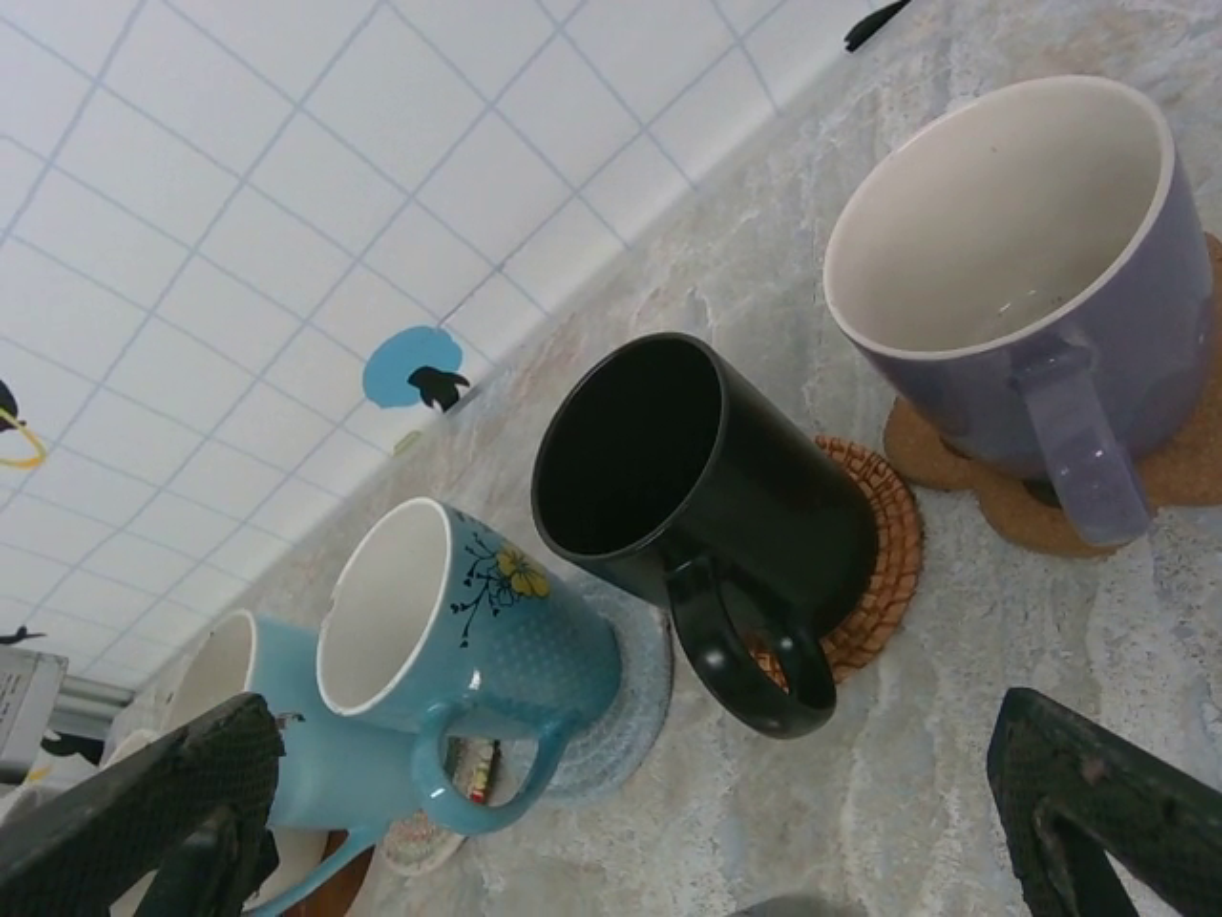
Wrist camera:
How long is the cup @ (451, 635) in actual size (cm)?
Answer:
Best guess, 11 cm.
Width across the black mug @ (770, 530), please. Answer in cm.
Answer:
Around 7 cm, I'd say.
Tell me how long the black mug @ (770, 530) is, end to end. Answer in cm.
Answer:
12 cm end to end.
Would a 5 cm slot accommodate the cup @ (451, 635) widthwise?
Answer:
No.
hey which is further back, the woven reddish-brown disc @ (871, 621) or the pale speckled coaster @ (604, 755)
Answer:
I think the pale speckled coaster.
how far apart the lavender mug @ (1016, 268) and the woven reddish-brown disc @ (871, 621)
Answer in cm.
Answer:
Around 13 cm, point to point.
